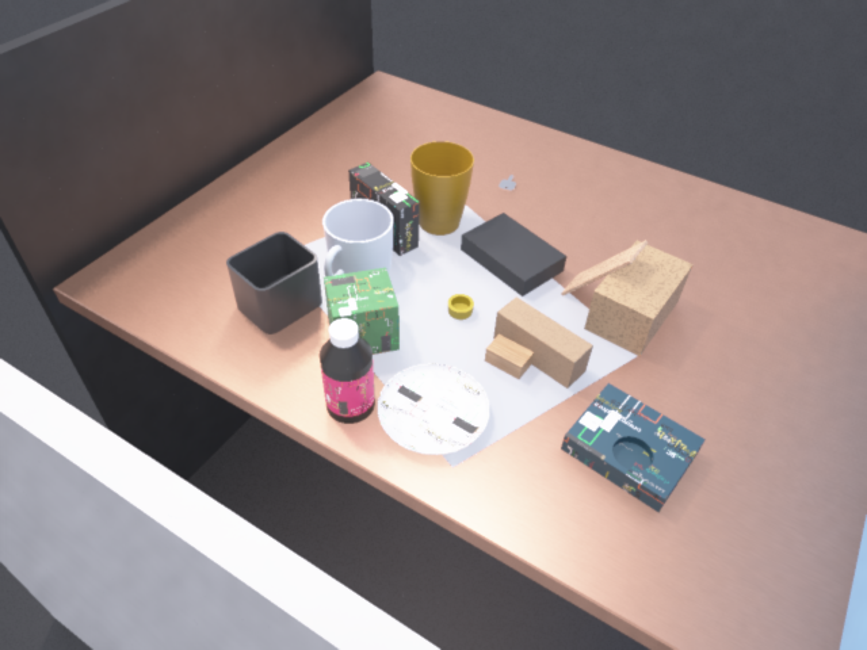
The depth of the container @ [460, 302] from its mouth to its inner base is 1.3 centimeters.
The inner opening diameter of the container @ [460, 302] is 2.7 centimeters.
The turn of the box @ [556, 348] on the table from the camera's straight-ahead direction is 48°.
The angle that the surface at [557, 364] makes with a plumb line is 0°.
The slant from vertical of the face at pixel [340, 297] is 90°.
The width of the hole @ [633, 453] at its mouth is 4.5 centimeters.
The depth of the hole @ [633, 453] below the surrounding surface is 1.2 centimeters.
